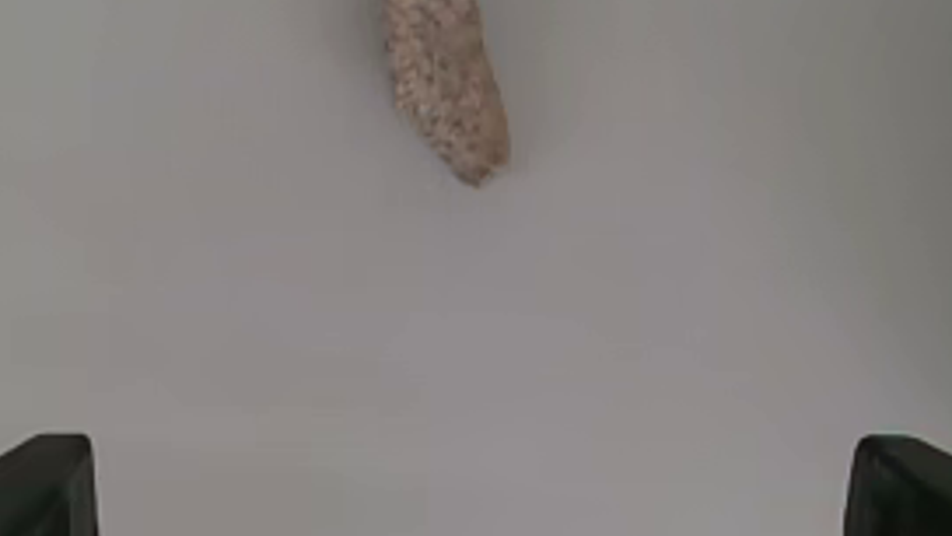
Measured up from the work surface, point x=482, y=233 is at 0.0 cm.
